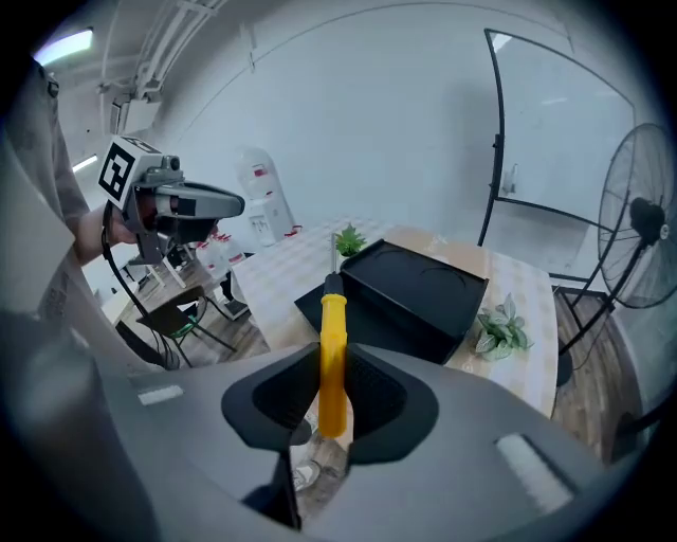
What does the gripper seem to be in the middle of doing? It seems to be moving a screwdriver to or from the black box on the table.
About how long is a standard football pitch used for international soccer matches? It is usually about 100 to 110 metres long.
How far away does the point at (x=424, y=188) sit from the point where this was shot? Maybe 0.883 m.
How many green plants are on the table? There are two green plants on the table.
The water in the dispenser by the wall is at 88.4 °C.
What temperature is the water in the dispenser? 88.4 °C
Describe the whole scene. A gripper holds a yellow and black screwdriver in front of a table with a checked cloth, where a black box and some green plants sit. A person on the left holds another device with a square black and white marker on it. Behind them are a white wall, a water dispenser, a whiteboard and a large black fan.
